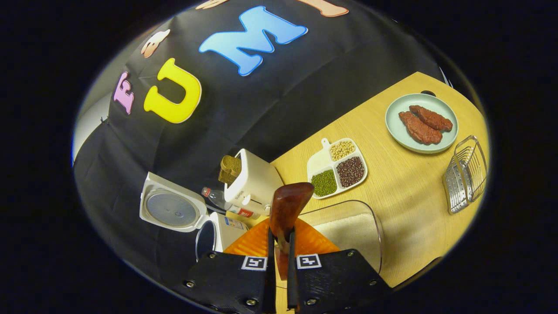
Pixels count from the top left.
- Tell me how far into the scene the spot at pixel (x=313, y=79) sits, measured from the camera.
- The camera is 42.4 cm from the spot at pixel (x=313, y=79).
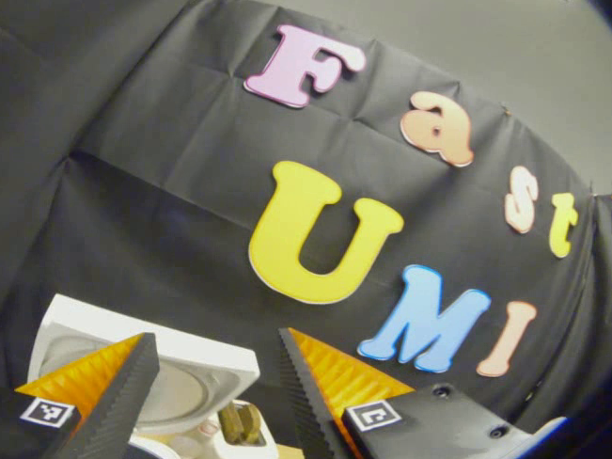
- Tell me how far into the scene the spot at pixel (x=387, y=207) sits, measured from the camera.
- The camera is 75.4 cm from the spot at pixel (x=387, y=207).
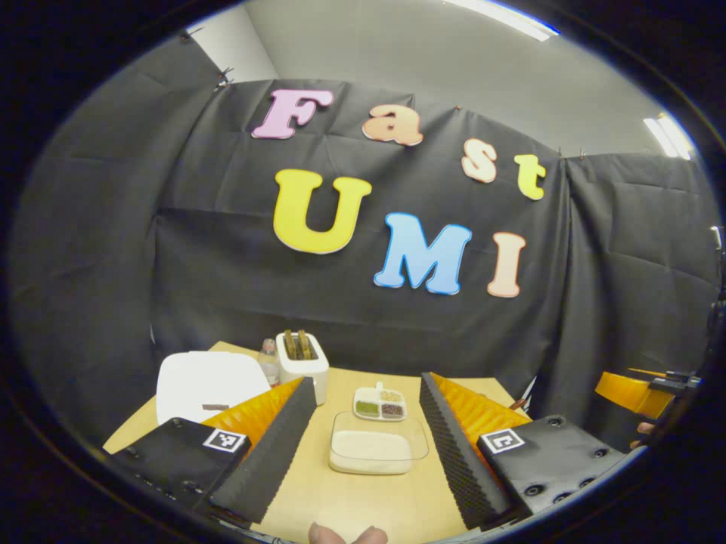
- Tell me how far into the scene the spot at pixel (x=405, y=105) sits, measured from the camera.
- The camera is 77.3 cm from the spot at pixel (x=405, y=105).
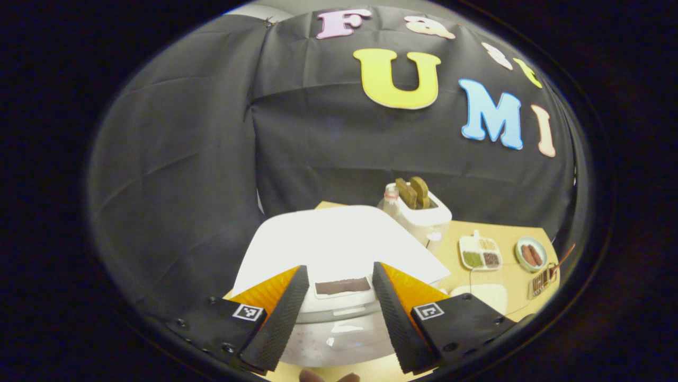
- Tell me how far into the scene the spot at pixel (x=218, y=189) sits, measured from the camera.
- The camera is 57.9 cm from the spot at pixel (x=218, y=189).
